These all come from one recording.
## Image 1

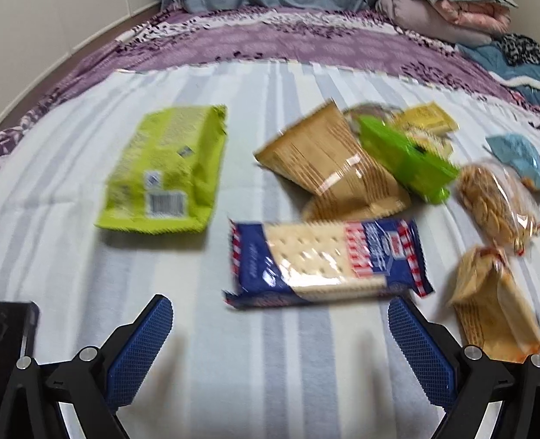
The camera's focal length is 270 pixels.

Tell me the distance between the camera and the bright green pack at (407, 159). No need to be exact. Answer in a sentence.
Relative to the camera, the bright green pack at (407, 159) sits at a depth of 15 cm.
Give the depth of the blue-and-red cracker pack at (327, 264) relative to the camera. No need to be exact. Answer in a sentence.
The image puts the blue-and-red cracker pack at (327, 264) at a depth of 14 cm.
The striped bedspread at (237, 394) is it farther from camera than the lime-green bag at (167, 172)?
No
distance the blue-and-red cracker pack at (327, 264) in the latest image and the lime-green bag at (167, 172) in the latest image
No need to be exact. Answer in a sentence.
As the crow flies, the blue-and-red cracker pack at (327, 264) in the latest image to the lime-green bag at (167, 172) in the latest image is 11 cm.
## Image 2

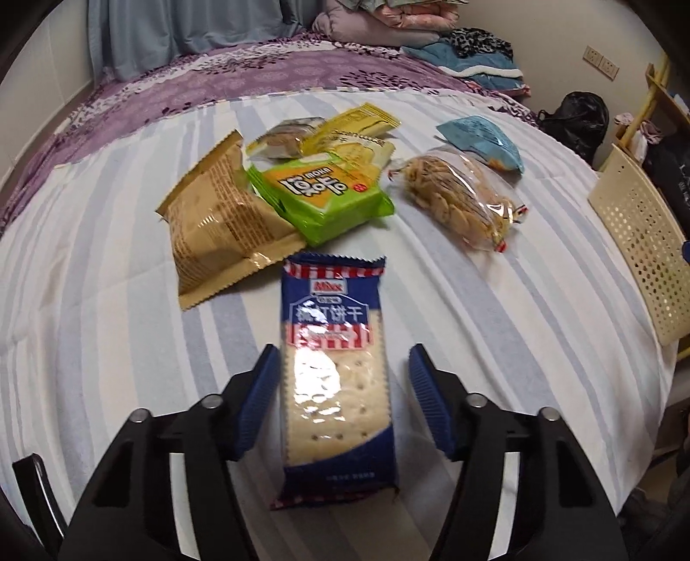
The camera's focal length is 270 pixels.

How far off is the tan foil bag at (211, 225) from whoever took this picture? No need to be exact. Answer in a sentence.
The tan foil bag at (211, 225) appears at a camera distance of 12 cm.
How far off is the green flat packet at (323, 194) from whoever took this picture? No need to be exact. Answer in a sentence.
Looking through the camera, the green flat packet at (323, 194) is about 14 cm away.
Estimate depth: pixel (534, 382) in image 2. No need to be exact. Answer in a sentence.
By my estimate, pixel (534, 382) in image 2 is 12 cm from the camera.
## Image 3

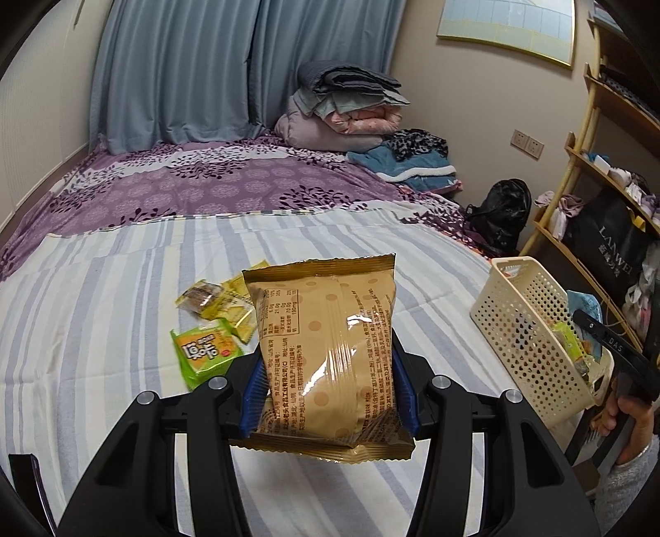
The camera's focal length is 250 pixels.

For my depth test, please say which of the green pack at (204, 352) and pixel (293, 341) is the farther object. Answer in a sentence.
As for the green pack at (204, 352) and pixel (293, 341), the farther away is the green pack at (204, 352).
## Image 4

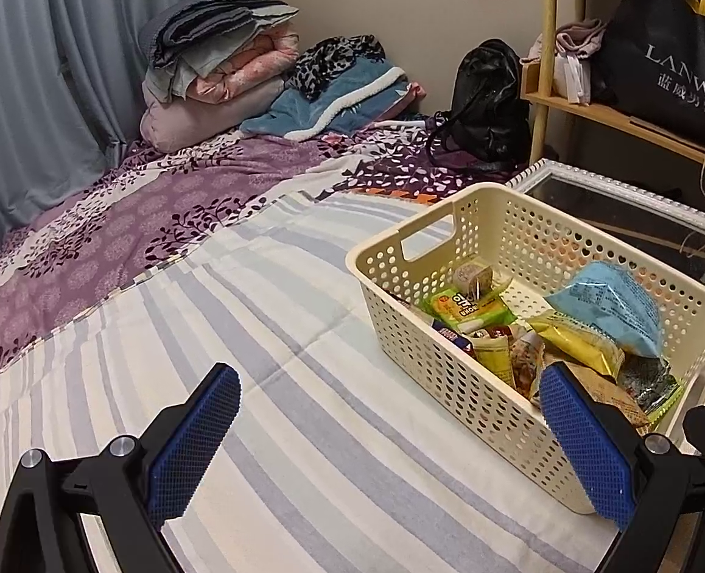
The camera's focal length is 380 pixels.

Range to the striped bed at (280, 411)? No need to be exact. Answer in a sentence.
The distance between the camera and the striped bed at (280, 411) comes out to 32 cm.
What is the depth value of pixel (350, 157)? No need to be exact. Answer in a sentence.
Pixel (350, 157) has a depth from the camera of 91 cm.
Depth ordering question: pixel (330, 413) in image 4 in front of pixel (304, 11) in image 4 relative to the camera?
Yes
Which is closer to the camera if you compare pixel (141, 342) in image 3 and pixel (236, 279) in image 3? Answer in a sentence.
Between pixel (141, 342) in image 3 and pixel (236, 279) in image 3, the one more in the foreground is pixel (141, 342) in image 3.
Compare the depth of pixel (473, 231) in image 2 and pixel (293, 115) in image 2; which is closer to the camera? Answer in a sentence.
Measured from the camera, the closer of pixel (473, 231) in image 2 and pixel (293, 115) in image 2 is pixel (473, 231) in image 2.
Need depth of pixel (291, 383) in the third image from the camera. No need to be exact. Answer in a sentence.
Pixel (291, 383) in the third image lies at roughly 9 cm from the camera.
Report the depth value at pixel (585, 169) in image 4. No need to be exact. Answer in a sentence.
The range from the camera to pixel (585, 169) in image 4 is 85 cm.
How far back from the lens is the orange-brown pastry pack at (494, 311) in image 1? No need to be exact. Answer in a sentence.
Measured from the camera, the orange-brown pastry pack at (494, 311) in image 1 is 11 cm away.
